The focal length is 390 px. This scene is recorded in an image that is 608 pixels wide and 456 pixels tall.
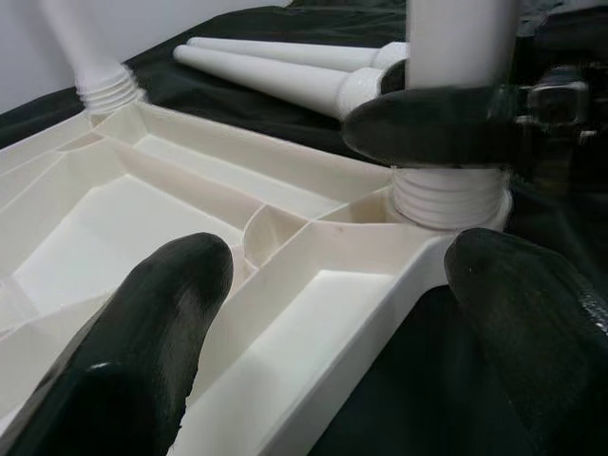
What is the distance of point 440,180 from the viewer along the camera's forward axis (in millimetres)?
146

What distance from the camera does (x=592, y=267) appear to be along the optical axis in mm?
169

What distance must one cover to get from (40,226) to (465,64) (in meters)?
0.27

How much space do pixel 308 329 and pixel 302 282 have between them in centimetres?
2.4

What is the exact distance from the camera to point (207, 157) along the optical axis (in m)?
0.29

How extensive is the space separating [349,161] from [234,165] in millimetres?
96

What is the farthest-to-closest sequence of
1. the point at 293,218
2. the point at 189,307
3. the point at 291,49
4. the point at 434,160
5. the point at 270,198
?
the point at 291,49 → the point at 270,198 → the point at 293,218 → the point at 434,160 → the point at 189,307

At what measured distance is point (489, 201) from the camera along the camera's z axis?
0.15 m

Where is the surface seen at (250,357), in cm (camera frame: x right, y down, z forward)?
(-2.2, 5.1, 15.0)

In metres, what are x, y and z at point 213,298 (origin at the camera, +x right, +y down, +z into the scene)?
(-0.022, 0.017, 0.090)

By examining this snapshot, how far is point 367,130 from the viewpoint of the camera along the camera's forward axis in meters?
0.14

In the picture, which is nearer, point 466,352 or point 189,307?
point 189,307

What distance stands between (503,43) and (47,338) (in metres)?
0.21

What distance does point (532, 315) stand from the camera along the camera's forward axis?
6.9 centimetres

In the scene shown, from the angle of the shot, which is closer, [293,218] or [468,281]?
[468,281]

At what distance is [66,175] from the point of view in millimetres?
281

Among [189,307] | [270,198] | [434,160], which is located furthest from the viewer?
[270,198]

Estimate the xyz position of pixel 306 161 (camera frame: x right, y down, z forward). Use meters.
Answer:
(-0.001, -0.038, 0.230)

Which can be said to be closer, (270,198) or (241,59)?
(270,198)

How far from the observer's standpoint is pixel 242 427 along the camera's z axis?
0.13 metres

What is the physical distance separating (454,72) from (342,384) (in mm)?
111

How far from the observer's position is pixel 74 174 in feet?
0.94

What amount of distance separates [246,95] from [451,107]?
285 millimetres
